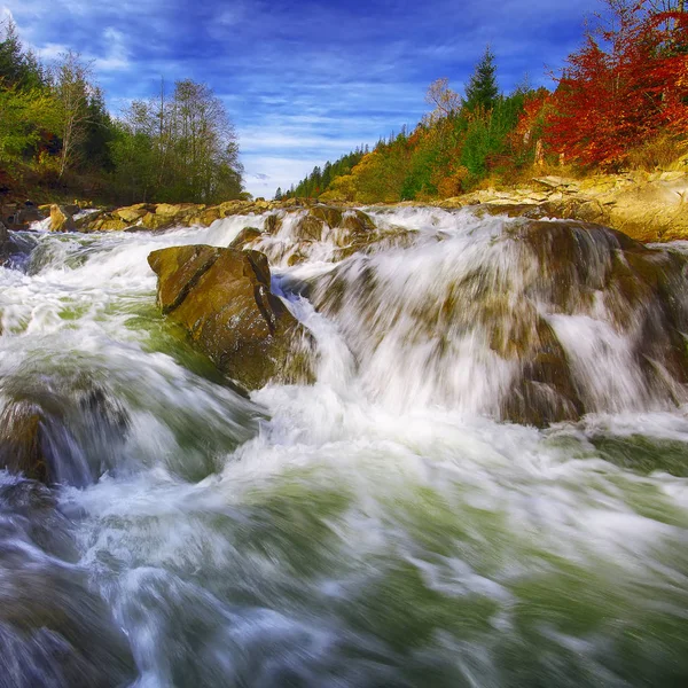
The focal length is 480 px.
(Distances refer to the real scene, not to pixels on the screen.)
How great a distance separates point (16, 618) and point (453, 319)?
4553 millimetres

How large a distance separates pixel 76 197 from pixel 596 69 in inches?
1035

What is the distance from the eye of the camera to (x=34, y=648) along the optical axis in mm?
1681

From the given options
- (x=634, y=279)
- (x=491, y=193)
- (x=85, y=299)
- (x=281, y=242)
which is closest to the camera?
(x=634, y=279)

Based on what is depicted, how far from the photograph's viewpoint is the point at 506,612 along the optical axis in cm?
244

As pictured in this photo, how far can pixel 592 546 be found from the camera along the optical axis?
3.05 meters

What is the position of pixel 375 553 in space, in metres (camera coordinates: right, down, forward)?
(0.19, 1.28, 2.91)

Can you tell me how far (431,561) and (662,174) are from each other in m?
12.6

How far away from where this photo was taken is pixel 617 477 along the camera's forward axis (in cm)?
390

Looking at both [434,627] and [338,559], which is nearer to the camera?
[434,627]

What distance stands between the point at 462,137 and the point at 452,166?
3173 mm

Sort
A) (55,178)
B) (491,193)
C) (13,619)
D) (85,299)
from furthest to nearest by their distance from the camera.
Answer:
1. (55,178)
2. (491,193)
3. (85,299)
4. (13,619)

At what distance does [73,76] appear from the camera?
93.7ft

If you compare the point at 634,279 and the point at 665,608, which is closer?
the point at 665,608

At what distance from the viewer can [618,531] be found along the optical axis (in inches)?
126

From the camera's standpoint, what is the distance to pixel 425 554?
114 inches

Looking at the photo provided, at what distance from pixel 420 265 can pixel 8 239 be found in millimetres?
9050

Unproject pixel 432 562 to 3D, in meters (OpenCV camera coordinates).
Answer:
(0.53, 1.30, 2.84)

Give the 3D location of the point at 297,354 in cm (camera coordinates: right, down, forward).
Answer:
(-52, 12, 539)

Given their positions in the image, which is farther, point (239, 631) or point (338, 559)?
point (338, 559)

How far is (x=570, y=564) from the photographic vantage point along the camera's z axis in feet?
9.37

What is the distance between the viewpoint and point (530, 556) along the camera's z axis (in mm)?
2922

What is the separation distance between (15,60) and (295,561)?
43642 mm
